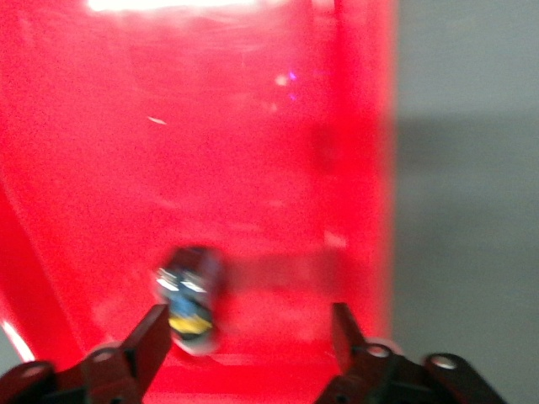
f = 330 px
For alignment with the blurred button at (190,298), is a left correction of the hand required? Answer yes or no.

Yes.

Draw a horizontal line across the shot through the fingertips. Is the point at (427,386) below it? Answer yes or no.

Yes.

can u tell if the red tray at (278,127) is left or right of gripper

Right.

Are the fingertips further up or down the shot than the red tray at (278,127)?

Down.

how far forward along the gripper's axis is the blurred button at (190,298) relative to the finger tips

4.2 cm.

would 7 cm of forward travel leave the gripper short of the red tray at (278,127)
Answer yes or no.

No.

